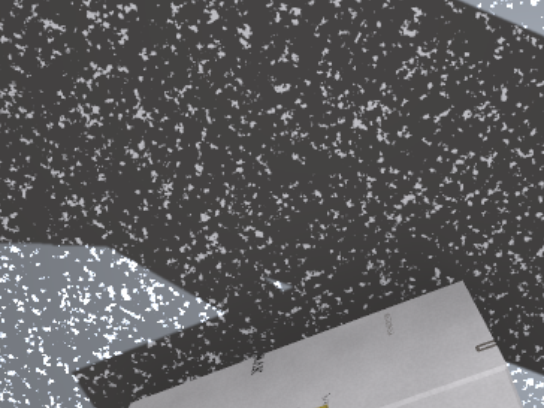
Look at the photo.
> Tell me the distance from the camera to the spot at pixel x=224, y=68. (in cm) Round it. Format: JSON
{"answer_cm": 14}
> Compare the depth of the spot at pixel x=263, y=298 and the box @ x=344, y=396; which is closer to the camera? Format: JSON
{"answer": "box @ x=344, y=396"}
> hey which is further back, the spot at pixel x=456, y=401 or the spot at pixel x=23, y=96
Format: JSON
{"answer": "spot at pixel x=23, y=96"}
